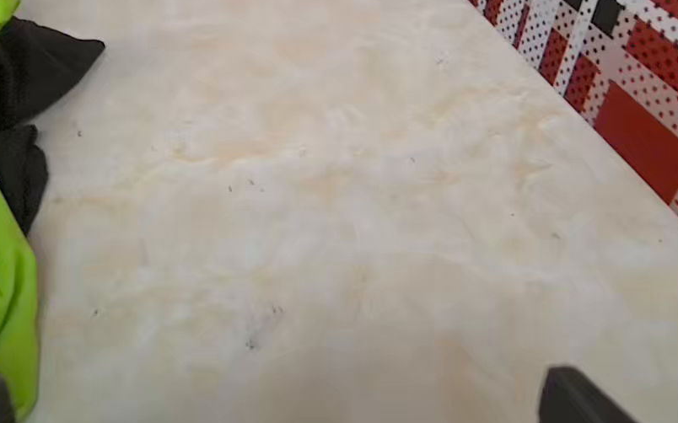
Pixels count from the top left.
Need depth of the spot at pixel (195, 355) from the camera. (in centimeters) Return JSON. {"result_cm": 22.0}
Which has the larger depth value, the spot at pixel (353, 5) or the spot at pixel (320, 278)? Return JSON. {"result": "spot at pixel (353, 5)"}
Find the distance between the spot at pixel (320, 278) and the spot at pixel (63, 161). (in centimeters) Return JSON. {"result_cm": 14.1}
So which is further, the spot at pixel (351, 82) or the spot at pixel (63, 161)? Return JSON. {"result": "spot at pixel (351, 82)"}
